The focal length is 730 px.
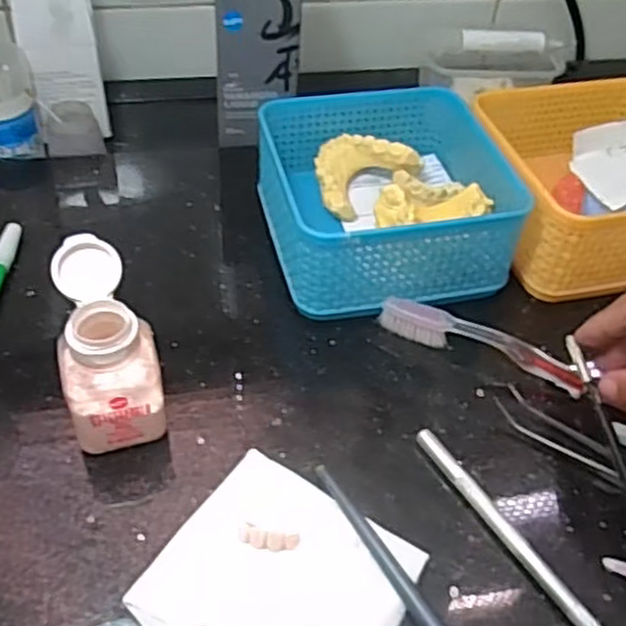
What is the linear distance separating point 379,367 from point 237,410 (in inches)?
3.07

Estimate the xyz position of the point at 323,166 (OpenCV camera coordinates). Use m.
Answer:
(0.007, -0.092, 0.455)

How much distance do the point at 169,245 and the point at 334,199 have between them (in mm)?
103

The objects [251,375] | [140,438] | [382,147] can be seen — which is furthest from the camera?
[382,147]

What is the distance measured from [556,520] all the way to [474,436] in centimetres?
5.3

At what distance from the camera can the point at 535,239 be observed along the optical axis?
0.407m

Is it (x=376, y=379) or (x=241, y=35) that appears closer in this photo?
(x=376, y=379)

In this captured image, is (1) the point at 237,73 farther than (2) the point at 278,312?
Yes

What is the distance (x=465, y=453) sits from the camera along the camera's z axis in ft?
1.159

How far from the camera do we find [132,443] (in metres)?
0.340

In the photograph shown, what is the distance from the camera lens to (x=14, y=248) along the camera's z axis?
1.377 feet

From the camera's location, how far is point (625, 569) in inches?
12.45

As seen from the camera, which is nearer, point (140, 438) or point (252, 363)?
point (140, 438)

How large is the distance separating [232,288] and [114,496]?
0.448 feet

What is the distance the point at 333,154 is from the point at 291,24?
3.36 inches

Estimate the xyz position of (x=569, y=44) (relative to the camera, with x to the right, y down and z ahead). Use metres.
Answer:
(0.227, -0.238, 0.640)

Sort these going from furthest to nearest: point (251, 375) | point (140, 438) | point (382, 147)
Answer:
point (382, 147) > point (251, 375) > point (140, 438)

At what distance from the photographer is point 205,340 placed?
0.392 meters

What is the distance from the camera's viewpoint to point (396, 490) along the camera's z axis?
1.108 ft

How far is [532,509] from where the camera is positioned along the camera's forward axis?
1.089ft

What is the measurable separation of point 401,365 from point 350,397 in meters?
0.035

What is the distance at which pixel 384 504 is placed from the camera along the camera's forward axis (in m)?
0.332

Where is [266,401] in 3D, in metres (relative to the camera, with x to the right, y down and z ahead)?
(-0.023, 0.044, 0.366)
